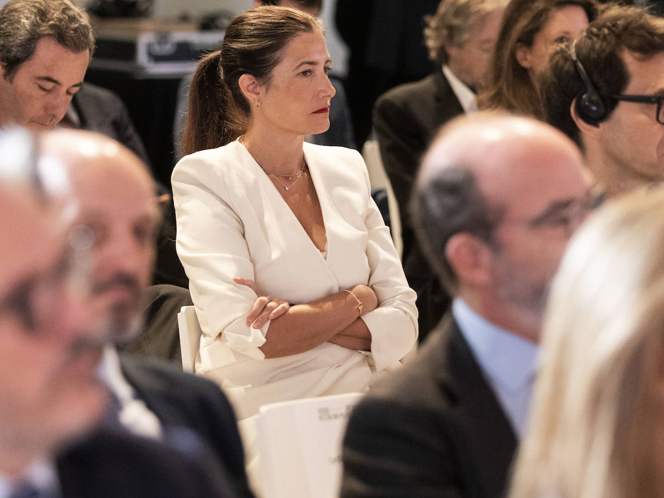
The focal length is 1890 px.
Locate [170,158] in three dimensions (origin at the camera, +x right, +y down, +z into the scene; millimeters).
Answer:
(-853, -478, 9955)

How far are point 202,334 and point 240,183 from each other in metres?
0.41

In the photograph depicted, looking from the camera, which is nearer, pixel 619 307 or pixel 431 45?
pixel 619 307

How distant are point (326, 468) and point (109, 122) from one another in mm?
3805

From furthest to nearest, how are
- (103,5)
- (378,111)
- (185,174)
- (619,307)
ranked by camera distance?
1. (103,5)
2. (378,111)
3. (185,174)
4. (619,307)

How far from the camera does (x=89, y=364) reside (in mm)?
1886

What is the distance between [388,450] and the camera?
8.60 ft

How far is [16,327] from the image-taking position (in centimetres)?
176

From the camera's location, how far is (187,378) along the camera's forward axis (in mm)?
2722

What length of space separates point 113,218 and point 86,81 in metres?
7.90

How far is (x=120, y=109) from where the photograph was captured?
7607 millimetres

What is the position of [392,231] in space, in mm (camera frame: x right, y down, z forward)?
(217, -62, 6798)

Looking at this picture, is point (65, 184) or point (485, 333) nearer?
point (65, 184)

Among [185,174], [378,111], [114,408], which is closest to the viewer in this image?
[114,408]

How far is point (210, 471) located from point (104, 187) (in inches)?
14.3

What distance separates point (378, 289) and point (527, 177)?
2234mm

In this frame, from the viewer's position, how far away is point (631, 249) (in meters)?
2.03

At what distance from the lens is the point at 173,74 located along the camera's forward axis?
9892mm

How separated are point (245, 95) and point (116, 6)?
4.76 metres

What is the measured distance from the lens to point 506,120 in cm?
306

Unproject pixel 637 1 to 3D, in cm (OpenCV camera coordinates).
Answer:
(107, -87, 664)

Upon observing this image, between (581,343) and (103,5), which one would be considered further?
(103,5)

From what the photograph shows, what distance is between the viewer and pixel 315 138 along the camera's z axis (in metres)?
7.94
